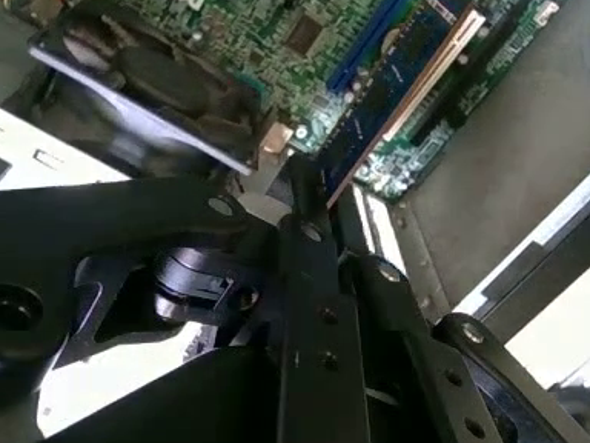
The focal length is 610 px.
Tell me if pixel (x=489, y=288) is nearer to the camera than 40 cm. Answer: Yes.
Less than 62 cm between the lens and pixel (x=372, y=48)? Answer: Yes.
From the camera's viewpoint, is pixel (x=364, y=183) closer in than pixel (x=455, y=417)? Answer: No.
